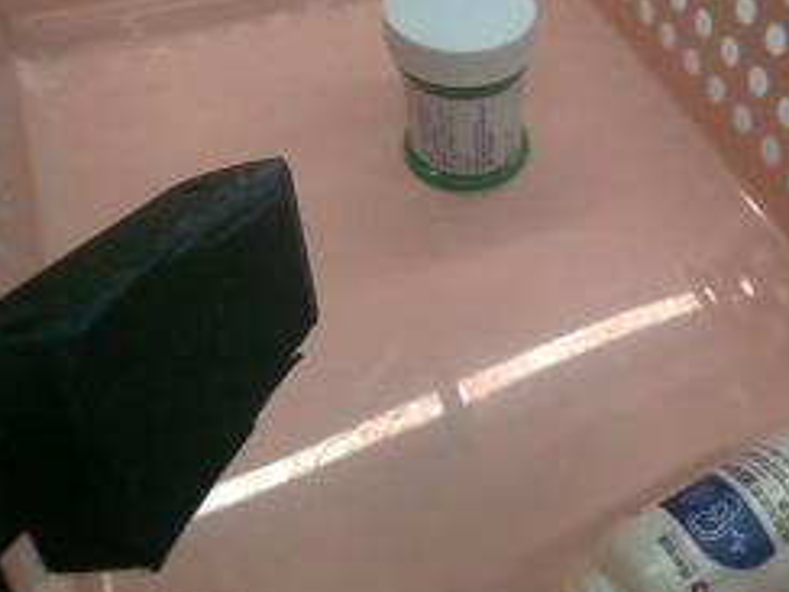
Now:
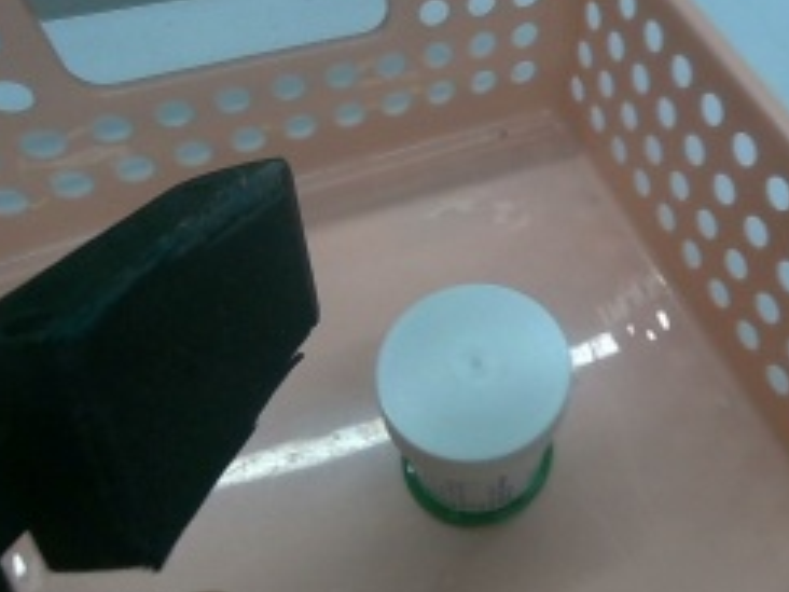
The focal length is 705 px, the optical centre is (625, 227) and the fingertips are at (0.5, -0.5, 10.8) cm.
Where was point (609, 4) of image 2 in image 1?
out of view
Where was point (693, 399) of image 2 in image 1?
[651, 124]
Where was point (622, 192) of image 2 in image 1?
[606, 2]
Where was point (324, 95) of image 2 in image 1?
out of view
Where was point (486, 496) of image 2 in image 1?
[471, 141]
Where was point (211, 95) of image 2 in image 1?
out of view
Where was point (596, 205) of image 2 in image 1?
[579, 11]
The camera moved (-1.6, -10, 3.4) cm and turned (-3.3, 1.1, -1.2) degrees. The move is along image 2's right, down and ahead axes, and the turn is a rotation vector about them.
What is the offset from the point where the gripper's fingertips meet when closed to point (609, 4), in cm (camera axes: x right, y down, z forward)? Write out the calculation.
Match in image 1: out of view, so can't triangulate
Estimated depth ≈ 21.1 cm
Right of the camera = (x - centre x) * depth / focal length = (609 - 625) * 21.1 / 705 = -0.5 cm
Down from the camera = (y - centre y) * depth / focal length = (4 - 227) * 21.1 / 705 = -6.7 cm
From the fingertips = (right, down, depth) - fingertips = (-0.5, -6.7, 21.1) - (0.5, -0.5, 10.8) = (-1.0, -6.2, 10.3) cm
Would closing now pinch that exact spot? no
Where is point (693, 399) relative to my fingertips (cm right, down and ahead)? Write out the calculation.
Match in image 1: (651, 124)
Lens distortion: small
Without the rotation = (651, 124) rotated by (3.3, -1.1, 1.2) degrees = (640, 83)
Shift in y = 83 - 399 = -316 px
Pixels from centre = 83 - 227 = -144 px
Depth = (focal length * move down - pixels from centre * move ahead) / shift = (705 * (-10) - (-144) * 3.4) / (-316) = (-7050 - (-489.6)) / (-316) = -6560.4 / (-316) = 20.8 cm
Right of the camera = (x - centre x) * depth / focal length = (693 - 625) * 20.8 / 705 = 2.0 cm
Down from the camera = (y - centre y) * depth / focal length = (399 - 227) * 20.8 / 705 = 5.1 cm
From the fingertips = (right, down, depth) - fingertips = (2.0, 5.1, 20.8) - (0.5, -0.5, 10.8) = (1.5, 5.6, 10.0) cm
Would closing now pinch that exact spot? no
